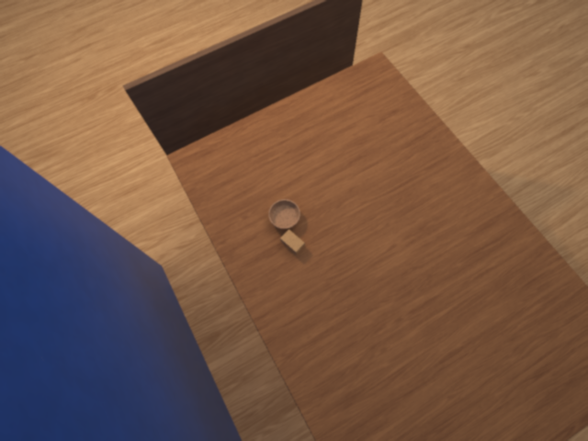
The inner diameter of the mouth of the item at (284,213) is 8.1 cm.
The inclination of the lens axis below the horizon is 68°.
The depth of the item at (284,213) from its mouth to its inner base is 1.7 cm.
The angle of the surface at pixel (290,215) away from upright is 89°.
